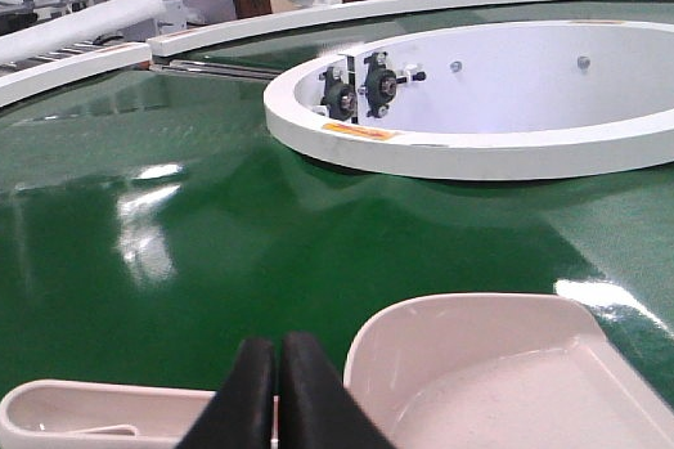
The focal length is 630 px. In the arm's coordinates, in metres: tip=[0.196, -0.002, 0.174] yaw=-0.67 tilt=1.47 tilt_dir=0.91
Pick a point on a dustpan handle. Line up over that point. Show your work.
Dustpan handle: pixel (98, 425)
Going straight down, the gripper lands: below the picture
Gap right in the picture ≈ -0.072 m
Gap up in the picture ≈ 0.078 m
Picture right, in the arm's axes = (cos(yaw), sin(yaw)) = (cos(-0.67), sin(-0.67)) = (0.784, -0.621)
Picture up, in the arm's axes = (-sin(yaw), cos(yaw)) = (0.621, 0.784)
Move = gap right × picture right + gap up × picture up = -0.072 × (0.784, -0.621) + 0.078 × (0.621, 0.784) = (-0.008, 0.106) m
Goal = tip + move = (0.196, -0.002) + (-0.008, 0.106) = (0.188, 0.104) m
Distance to move = √((-0.008)² + 0.106²) = 0.106 m
Lined up to begin with (within 0.02 m)? 0.106 ≥ 0.02, so no
